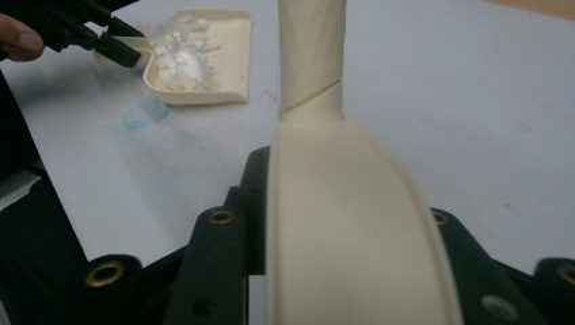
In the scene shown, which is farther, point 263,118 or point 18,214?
point 18,214

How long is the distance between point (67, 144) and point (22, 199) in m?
0.116

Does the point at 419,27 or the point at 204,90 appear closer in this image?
the point at 204,90

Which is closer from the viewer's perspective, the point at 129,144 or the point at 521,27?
the point at 129,144

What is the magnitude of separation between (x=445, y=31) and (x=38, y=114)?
18.59 inches

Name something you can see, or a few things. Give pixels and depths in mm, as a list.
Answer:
- dustpan (231,61): 348 mm

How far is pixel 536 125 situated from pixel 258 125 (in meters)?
0.231

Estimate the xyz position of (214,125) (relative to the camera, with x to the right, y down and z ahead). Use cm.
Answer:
(-6.9, -3.5, 28.2)

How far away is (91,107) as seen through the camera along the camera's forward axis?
32.8cm

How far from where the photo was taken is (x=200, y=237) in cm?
6.5

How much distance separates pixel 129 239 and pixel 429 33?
0.366 metres

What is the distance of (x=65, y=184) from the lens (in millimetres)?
260

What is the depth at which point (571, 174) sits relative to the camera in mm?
206

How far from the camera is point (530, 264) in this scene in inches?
6.83

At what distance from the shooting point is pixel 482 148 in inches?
9.01

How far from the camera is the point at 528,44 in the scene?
301 mm

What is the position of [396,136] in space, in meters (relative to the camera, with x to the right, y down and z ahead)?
(0.092, -0.022, 0.247)

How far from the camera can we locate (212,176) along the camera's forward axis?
0.799ft
